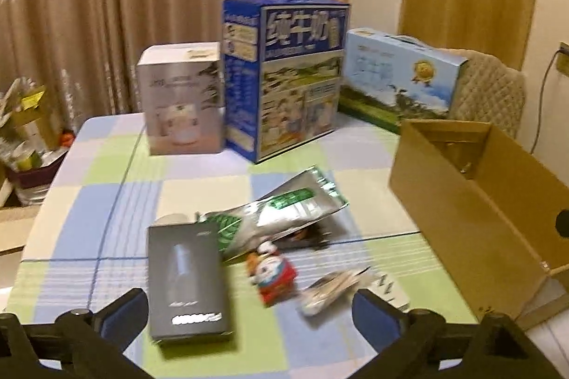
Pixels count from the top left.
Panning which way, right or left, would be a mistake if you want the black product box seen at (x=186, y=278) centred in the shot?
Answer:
right
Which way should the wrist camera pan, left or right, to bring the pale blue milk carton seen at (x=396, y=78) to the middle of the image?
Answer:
right
